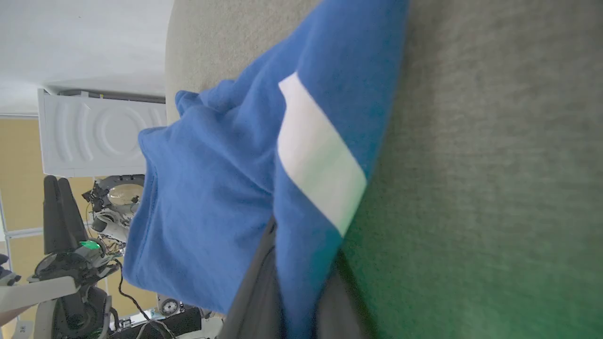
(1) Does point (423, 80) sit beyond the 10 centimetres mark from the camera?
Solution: No.
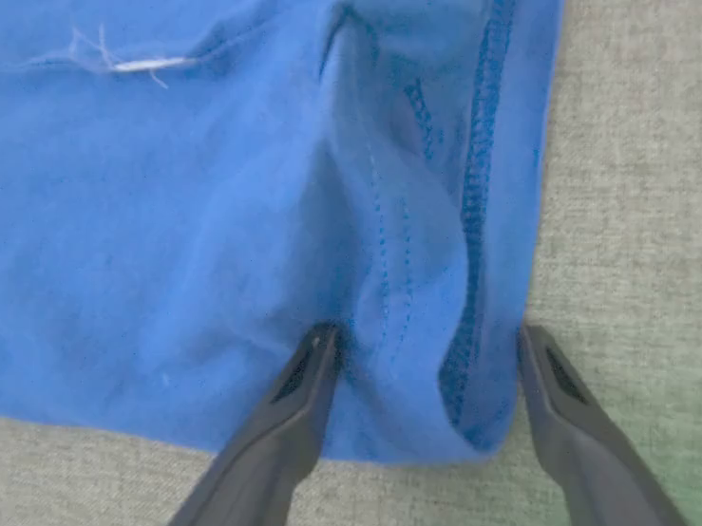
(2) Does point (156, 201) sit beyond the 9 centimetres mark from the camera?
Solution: Yes.
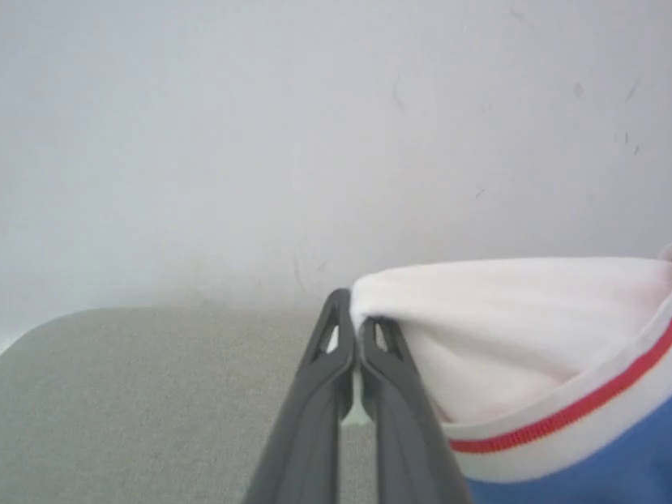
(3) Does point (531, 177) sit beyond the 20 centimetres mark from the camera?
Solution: Yes.
